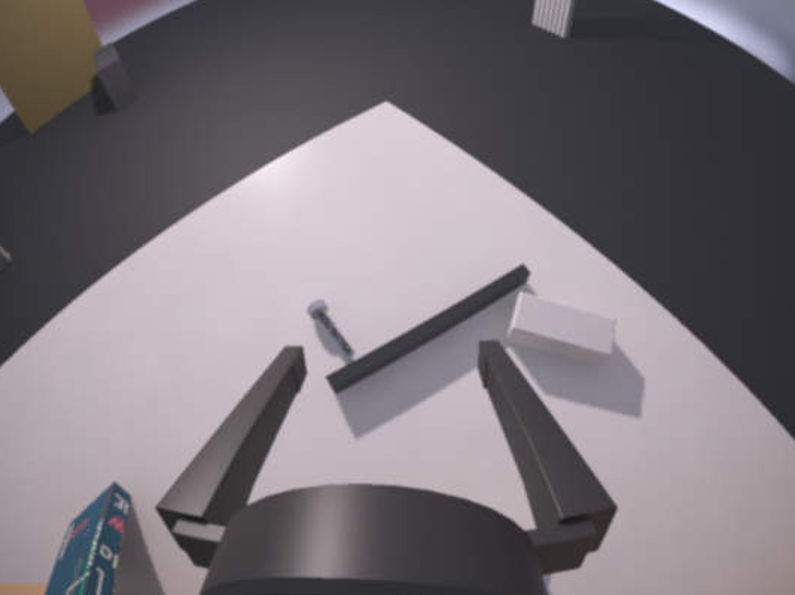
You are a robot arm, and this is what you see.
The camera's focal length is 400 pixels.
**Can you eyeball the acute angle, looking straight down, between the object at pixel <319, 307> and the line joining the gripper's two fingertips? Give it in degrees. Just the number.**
53

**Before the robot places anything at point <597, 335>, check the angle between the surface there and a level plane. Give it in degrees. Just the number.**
0

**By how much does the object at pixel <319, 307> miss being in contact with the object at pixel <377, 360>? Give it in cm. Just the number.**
0.7

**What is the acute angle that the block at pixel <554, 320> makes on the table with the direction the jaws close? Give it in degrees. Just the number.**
21

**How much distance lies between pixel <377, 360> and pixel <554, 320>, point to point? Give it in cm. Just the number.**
11.7

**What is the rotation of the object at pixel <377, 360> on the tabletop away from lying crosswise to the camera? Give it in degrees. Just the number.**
31

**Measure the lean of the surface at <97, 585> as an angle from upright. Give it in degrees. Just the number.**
0

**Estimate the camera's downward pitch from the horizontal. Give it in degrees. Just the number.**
61

